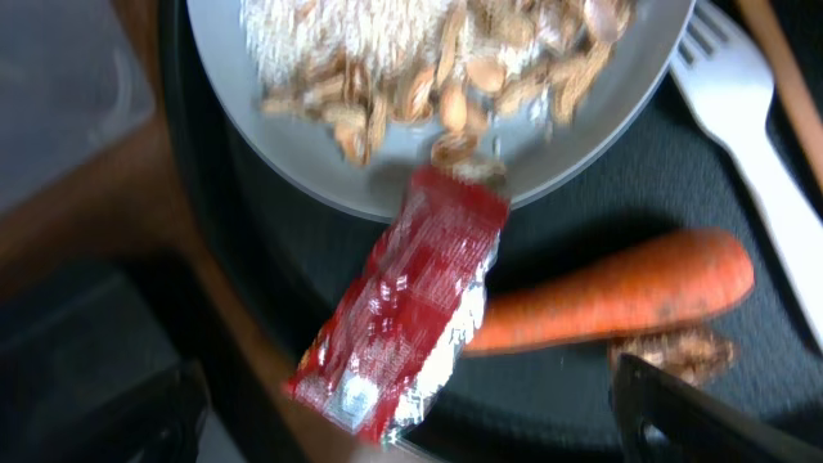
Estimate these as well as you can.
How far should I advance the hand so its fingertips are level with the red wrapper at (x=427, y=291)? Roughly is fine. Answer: 0.05 metres.
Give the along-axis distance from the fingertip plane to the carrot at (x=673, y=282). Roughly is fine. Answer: 0.05 metres.
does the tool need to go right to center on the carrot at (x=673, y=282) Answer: Yep.
